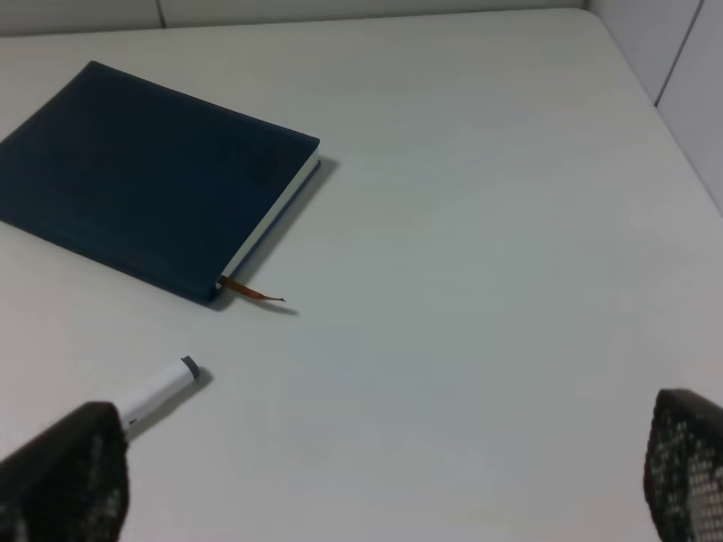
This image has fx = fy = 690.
Q1. Between the spot at (374, 430) and the spot at (163, 18), how far is it? Measure in centimetres.
A1. 44.6 centimetres

Q2. Where along the depth axis is the spot at (374, 430), counting from the camera? Measure in centimetres.
A2. 39.3 centimetres

Q3. From this vantage point, how far off is the spot at (638, 198)? Measure in centimetres.
A3. 52.2 centimetres

Q4. The spot at (531, 323) — depth? Measure in centimetres.
A4. 44.4 centimetres

Q5. Estimate depth: the spot at (128, 237). Measure in centimetres.
A5. 46.0 centimetres

Q6. what is distance between the spot at (531, 323) and the spot at (638, 198)
Measure in centimetres.
A6. 15.4 centimetres

Q7. Camera-to-spot at (163, 18) range? Measure in centimetres.
A7. 63.6 centimetres

